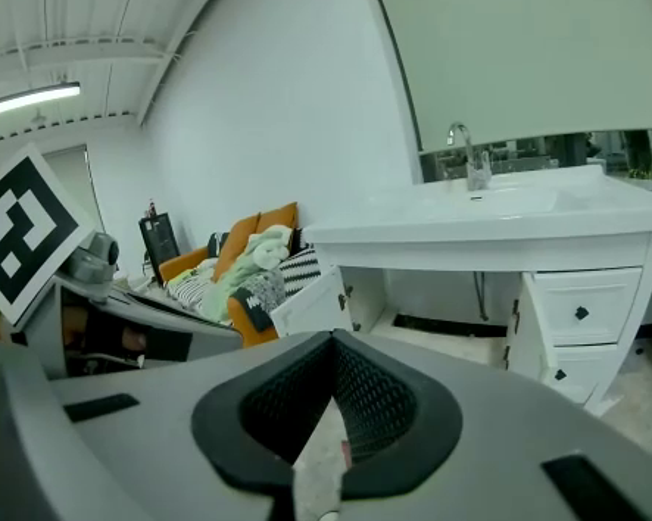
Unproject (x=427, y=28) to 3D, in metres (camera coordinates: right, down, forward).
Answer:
(0.492, -1.087, 0.649)

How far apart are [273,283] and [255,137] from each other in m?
1.049

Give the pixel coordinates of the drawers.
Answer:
(580, 320)

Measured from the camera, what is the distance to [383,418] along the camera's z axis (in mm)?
73

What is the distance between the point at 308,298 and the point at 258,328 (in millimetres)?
471

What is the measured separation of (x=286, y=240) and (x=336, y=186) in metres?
0.416

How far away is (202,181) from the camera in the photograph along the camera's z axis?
2064 millimetres

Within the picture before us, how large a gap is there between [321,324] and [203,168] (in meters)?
2.073

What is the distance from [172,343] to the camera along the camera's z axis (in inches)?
4.76

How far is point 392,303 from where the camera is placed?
1215 millimetres

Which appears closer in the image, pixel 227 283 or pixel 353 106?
pixel 353 106

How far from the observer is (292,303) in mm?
601

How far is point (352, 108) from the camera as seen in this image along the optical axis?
2.969ft

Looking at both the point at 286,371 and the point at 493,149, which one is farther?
the point at 493,149

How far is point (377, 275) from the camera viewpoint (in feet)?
3.528

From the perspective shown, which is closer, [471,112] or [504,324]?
[471,112]

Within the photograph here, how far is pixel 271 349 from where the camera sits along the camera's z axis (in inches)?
3.54

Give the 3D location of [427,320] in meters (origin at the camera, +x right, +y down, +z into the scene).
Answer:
(0.563, 0.347, 1.183)
